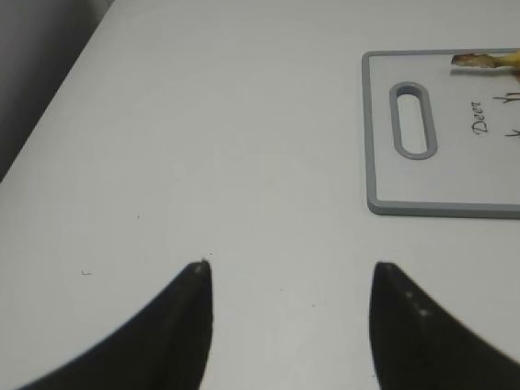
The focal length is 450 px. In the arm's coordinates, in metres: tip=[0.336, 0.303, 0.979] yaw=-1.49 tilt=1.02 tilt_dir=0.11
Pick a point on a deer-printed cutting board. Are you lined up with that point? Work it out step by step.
Deer-printed cutting board: at (464, 181)
Where the gripper would land if it went straight down: below the image
Offset right in the image ≈ 0.149 m
Offset up in the image ≈ 0.199 m
Image right, in the arm's axes = (cos(yaw), sin(yaw)) = (cos(-1.49), sin(-1.49)) = (0.081, -0.997)
Image up, in the arm's axes = (-sin(yaw), cos(yaw)) = (0.997, 0.081)
Move = offset right * image right + offset up * image up = 0.149 * (0.081, -0.997) + 0.199 * (0.997, 0.081) = (0.210, -0.132) m
Target = tip + move = (0.336, 0.303) + (0.210, -0.132) = (0.546, 0.171) m
Length of the move = sqrt(0.210^2 + (-0.132)^2) = 0.248 m
Lined up (within 0.02 m)? 0.248 >= 0.02, so no
